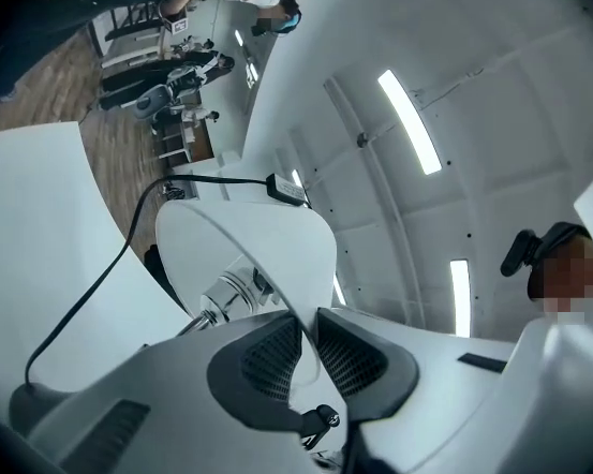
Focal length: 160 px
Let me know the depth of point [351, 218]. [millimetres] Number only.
3455
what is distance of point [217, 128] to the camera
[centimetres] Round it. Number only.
414
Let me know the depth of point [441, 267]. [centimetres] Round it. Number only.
213
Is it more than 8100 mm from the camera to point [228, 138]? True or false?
false
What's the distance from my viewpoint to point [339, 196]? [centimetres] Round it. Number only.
351
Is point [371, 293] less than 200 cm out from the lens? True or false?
false
